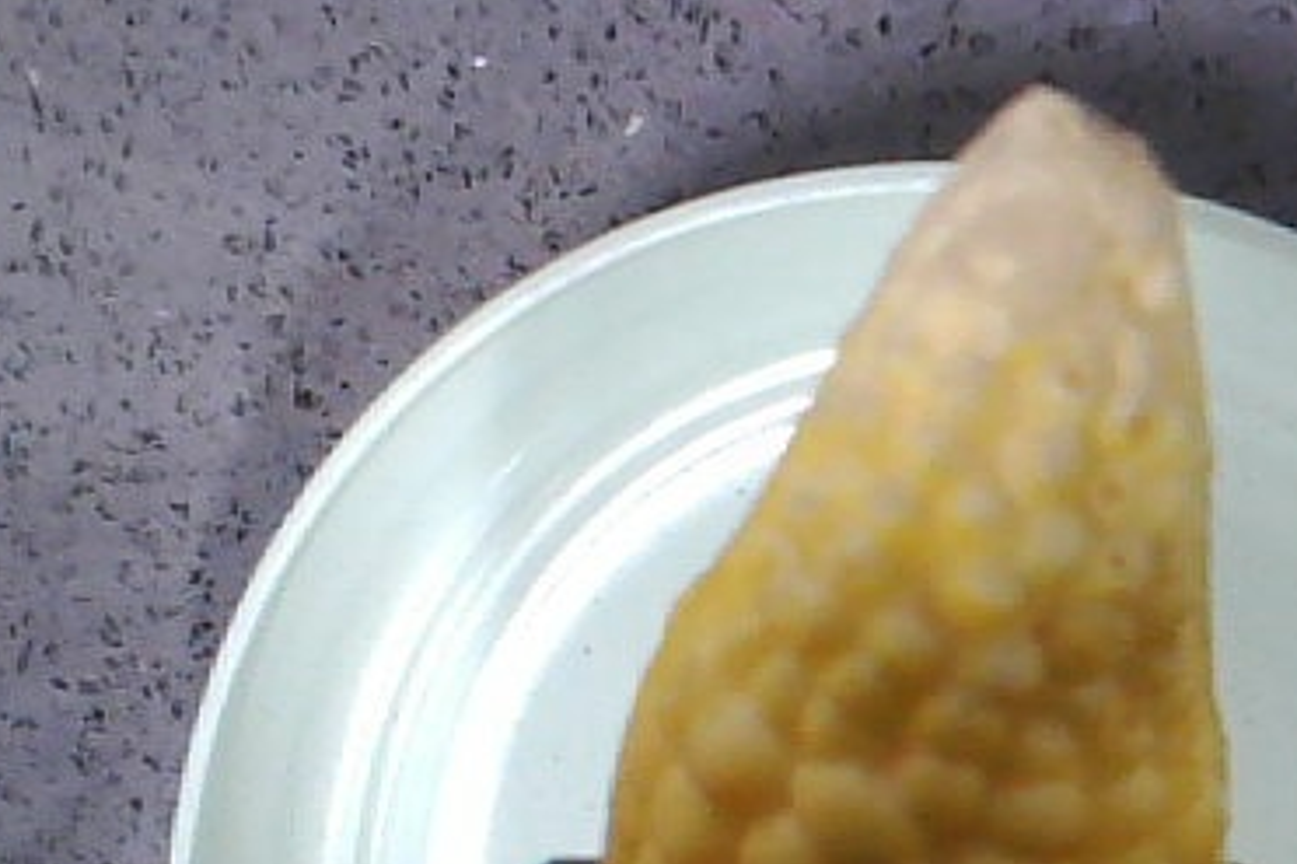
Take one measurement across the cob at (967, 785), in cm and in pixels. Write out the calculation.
True span ≈ 3.6 cm
Edge pixels: (624, 755), (1223, 808)
Apparent span = √((1223 − 624)² + (808 − 755)²) = 601 px
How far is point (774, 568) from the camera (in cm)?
9.5
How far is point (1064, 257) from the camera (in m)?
0.090
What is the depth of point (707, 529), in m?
0.210
